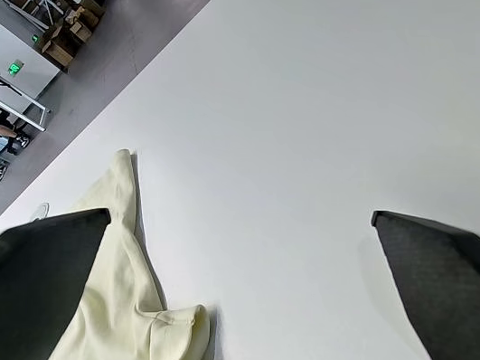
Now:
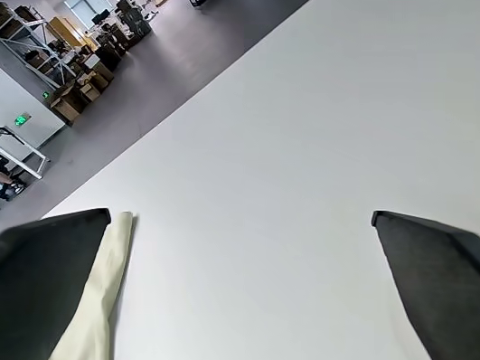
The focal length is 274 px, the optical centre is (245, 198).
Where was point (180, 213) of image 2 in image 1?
[174, 172]
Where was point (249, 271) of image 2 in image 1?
[247, 238]
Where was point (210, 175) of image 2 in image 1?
[204, 127]
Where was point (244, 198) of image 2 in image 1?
[242, 154]
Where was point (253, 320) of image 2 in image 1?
[252, 292]
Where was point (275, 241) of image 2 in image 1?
[276, 204]
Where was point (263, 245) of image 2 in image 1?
[263, 209]
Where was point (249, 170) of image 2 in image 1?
[247, 120]
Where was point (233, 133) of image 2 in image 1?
[229, 74]
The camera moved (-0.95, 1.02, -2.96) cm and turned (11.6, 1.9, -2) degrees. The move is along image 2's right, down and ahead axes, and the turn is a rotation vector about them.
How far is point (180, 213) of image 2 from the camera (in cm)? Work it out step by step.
Match in image 1: (174, 172)
Lens distortion: small
Corrected for the turn = (174, 172) rotated by (-11.6, -1.9, 2) degrees = (164, 225)
Parallax in x = 164 - 180 = -16 px
Pixels from centre = 164 - 245 = -81 px
Depth = (focal length · move right - pixels from centre · move ahead) / parallax = (274 · (-0.95) - (-81) · (-2.96)) / (-16) = (-260.3 - 239.76) / (-16) = -500.06 / (-16) = 31.3 cm
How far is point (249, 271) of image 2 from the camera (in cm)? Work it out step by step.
Match in image 1: (247, 238)
Lens distortion: small
Corrected for the turn = (247, 238) rotated by (-11.6, -1.9, 2) degrees = (235, 297)
Parallax in y = 297 - 271 = 26 px
Pixels from centre = 297 - 198 = 99 px
Depth = (focal length · move down - pixels from centre · move ahead) / parallax = (274 · 1.02 - 99 · (-2.96)) / 26 = (279.48 - (-293.04)) / 26 = 572.52 / 26 = 22.0 cm
